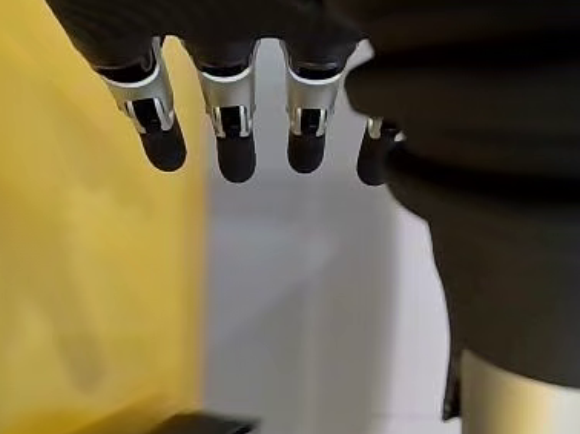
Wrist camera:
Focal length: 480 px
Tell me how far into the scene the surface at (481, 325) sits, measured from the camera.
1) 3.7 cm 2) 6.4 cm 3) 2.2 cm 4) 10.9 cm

2

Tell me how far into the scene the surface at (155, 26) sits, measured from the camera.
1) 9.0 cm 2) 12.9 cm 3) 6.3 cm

1

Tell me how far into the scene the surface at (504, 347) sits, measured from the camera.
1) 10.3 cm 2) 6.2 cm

2

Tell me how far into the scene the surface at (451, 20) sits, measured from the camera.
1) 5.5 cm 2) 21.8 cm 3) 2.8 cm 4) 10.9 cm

1

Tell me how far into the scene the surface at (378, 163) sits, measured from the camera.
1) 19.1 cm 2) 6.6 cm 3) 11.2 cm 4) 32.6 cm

1

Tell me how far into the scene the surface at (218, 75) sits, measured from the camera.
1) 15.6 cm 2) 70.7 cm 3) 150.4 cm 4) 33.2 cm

1

